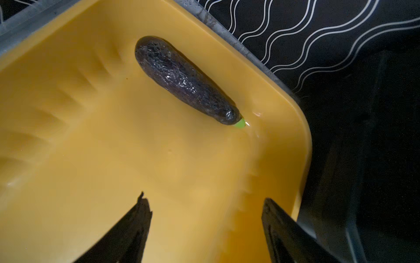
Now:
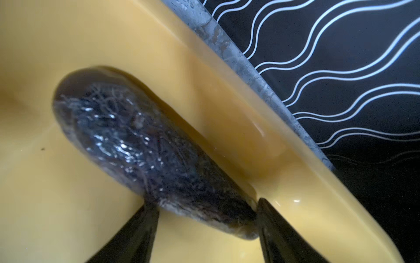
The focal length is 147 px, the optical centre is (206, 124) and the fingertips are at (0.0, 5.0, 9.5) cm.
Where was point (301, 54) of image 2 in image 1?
[263, 22]
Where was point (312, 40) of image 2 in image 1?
[266, 11]
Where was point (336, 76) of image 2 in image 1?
[287, 33]
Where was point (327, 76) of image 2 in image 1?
[281, 34]
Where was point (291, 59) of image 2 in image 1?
[258, 27]
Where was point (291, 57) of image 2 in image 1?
[258, 26]
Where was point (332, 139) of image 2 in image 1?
[299, 83]
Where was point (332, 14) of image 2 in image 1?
out of view
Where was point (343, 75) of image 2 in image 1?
[290, 30]
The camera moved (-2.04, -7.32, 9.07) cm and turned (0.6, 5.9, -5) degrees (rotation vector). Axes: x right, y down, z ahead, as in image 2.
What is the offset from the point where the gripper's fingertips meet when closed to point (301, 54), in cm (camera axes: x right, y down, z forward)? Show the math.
In image 1: (263, 22)
Lens distortion: small
Corrected for the turn = (263, 22) rotated by (-0.6, -5.9, 5) degrees = (254, 32)
Disparity in x = 254 - 301 = -47 px
Pixels from centre = 254 - 206 = 48 px
Depth = (focal length * move right - pixels from centre * move ahead) / disparity = (147 * (-2.04) - 48 * 9.07) / (-47) = (-299.88 - 435.36) / (-47) = -735.24 / (-47) = 15.6 cm
Right of the camera: about 10.1 cm
Down from the camera: about -6.9 cm
Offset = (right, down, depth) - fingertips = (10.1, -6.9, 15.6) - (0.0, 5.0, 9.5) = (10.1, -11.9, 6.1) cm
Would closing now pinch that exact spot? no
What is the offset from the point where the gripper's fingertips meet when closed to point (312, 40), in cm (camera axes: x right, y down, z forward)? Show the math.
In image 1: (266, 11)
Lens distortion: small
Corrected for the turn = (266, 11) rotated by (-0.6, -5.9, 5) degrees = (258, 22)
Disparity in x = 258 - 312 = -54 px
Pixels from centre = 258 - 206 = 52 px
Depth = (focal length * move right - pixels from centre * move ahead) / disparity = (147 * (-2.04) - 52 * 9.07) / (-54) = (-299.88 - 471.64) / (-54) = -771.52 / (-54) = 14.3 cm
Right of the camera: about 10.3 cm
Down from the camera: about -7.6 cm
Offset = (right, down, depth) - fingertips = (10.3, -7.6, 14.3) - (0.0, 5.0, 9.5) = (10.3, -12.6, 4.8) cm
Would closing now pinch that exact spot? no
